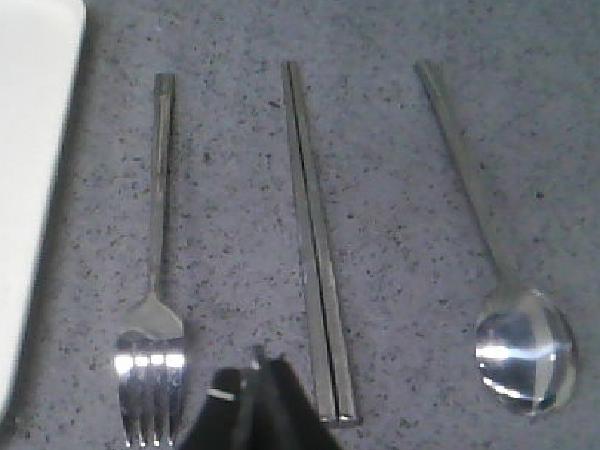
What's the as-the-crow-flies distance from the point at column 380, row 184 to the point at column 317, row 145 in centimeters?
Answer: Around 3.4 cm, point to point.
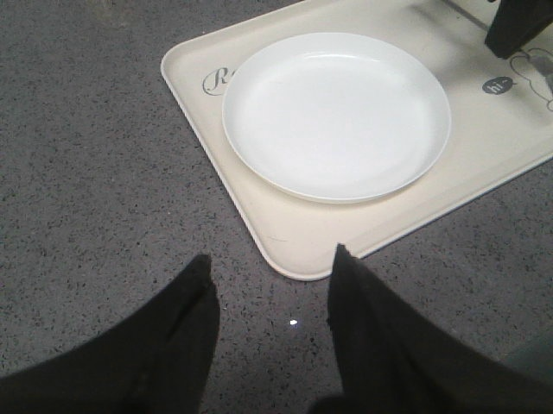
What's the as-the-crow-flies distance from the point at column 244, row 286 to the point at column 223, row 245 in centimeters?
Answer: Around 3.5 cm, point to point.
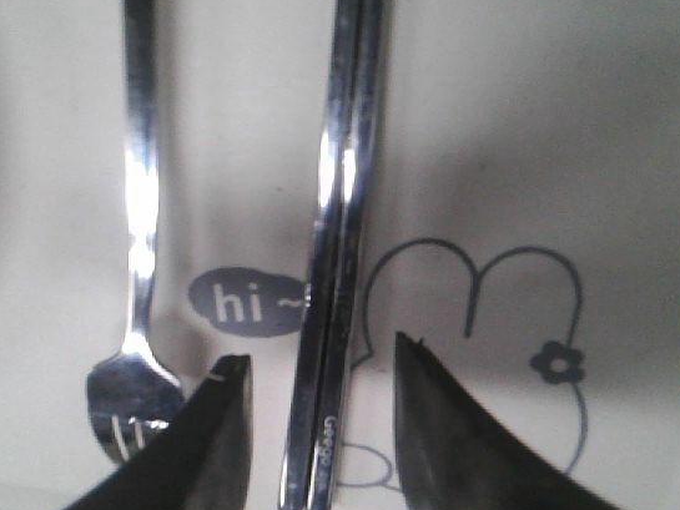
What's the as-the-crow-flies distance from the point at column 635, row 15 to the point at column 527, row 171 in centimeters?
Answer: Around 3.4 cm, point to point.
